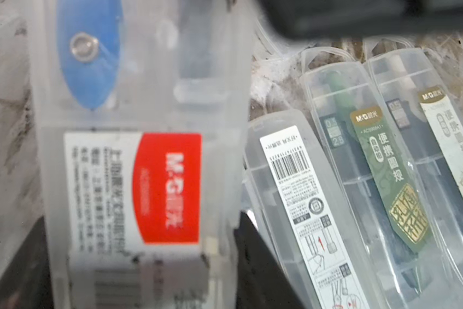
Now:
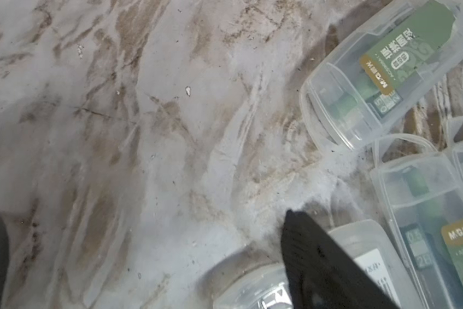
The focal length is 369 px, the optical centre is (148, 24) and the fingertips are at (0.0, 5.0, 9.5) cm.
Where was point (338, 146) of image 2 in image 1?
[274, 58]
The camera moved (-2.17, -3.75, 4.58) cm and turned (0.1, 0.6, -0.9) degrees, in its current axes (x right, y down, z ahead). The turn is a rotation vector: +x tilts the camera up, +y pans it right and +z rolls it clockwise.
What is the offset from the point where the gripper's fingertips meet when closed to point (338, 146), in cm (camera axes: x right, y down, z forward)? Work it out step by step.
In image 1: (274, 58)
Lens distortion: small
Corrected for the turn = (274, 58) rotated by (-0.1, -0.6, 0.9) degrees = (269, 60)
Disparity in y = 60 − 146 = -86 px
Pixels from centre = 60 − 24 = 36 px
Depth = (focal length × move down − pixels from centre × move ahead) / disparity = (369 × (-3.75) − 36 × 4.58) / (-86) = (-1383.75 − 164.88) / (-86) = -1548.63 / (-86) = 18.0 cm
Right of the camera ≈ 9.3 cm
Down from the camera ≈ 5.5 cm
From the fingertips = (right, down, depth) − fingertips = (9.3, 5.5, 18.0) − (0.0, 5.0, 9.5) = (9.3, 0.5, 8.5) cm
Would the fingertips close on that exact spot? no
